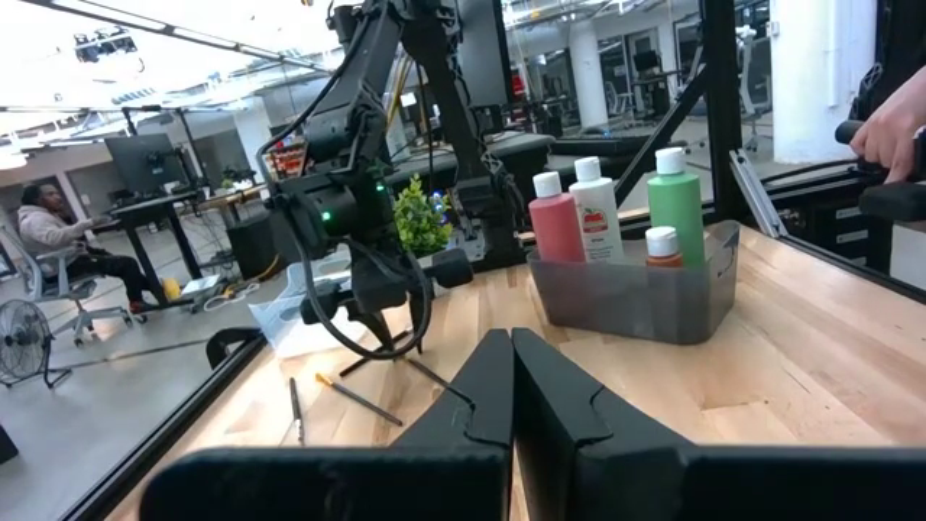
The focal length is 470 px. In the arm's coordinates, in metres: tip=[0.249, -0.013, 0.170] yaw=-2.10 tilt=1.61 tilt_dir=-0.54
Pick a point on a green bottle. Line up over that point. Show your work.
Green bottle: pixel (673, 185)
Spot straight below the gripper: below the picture
Gap right in the picture ~ 0.184 m
Gap up in the picture ~ 0.363 m
Picture right, in the arm's axes = (cos(yaw), sin(yaw)) = (cos(-2.10), sin(-2.10)) = (-0.505, -0.863)
Picture up, in the arm's axes = (-sin(yaw), cos(yaw)) = (0.863, -0.505)
Move = gap right * picture right + gap up * picture up = 0.184 * (-0.505, -0.863) + 0.363 * (0.863, -0.505) = (0.220, -0.342) m
New position = tip + move = (0.249, -0.013) + (0.220, -0.342) = (0.469, -0.355) m
Distance to move = sqrt(0.220**2 + (-0.342)**2) = 0.407 m
Lined up already (within 0.02 m)? 0.407 >= 0.02, so no
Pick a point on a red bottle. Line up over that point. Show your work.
Red bottle: pixel (554, 217)
Spot straight below the gripper: below the picture
Gap right in the picture ~ 0.069 m
Gap up in the picture ~ 0.395 m
Picture right, in the arm's axes = (cos(yaw), sin(yaw)) = (cos(-2.10), sin(-2.10)) = (-0.505, -0.863)
Picture up, in the arm's axes = (-sin(yaw), cos(yaw)) = (0.863, -0.505)
Move = gap right * picture right + gap up * picture up = 0.069 * (-0.505, -0.863) + 0.395 * (0.863, -0.505) = (0.306, -0.259) m
New position = tip + move = (0.249, -0.013) + (0.306, -0.259) = (0.555, -0.272) m
Distance to move = sqrt(0.306**2 + (-0.259)**2) = 0.401 m
Lined up already (within 0.02 m)? 0.401 >= 0.02, so no
